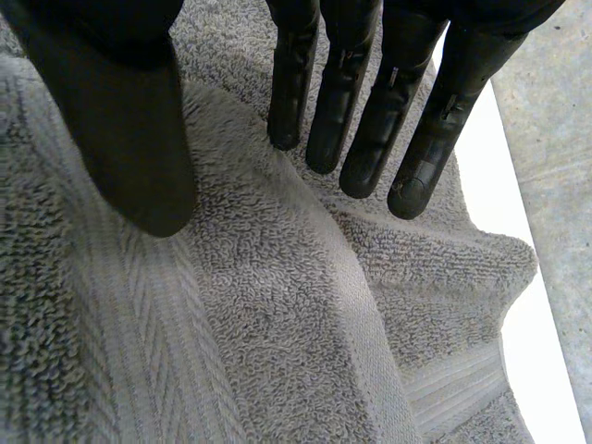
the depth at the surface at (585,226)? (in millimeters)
The camera is 456 mm from the surface at (585,226).
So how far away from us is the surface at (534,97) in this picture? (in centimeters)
Close to 53.3 cm.
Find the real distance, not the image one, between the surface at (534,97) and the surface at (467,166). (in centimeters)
Somewhere around 26.7 cm.
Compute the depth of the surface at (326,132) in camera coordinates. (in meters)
0.144 m from the camera.
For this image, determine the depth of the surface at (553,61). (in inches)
Roughly 20.7 in from the viewpoint.
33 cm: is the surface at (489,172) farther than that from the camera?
yes
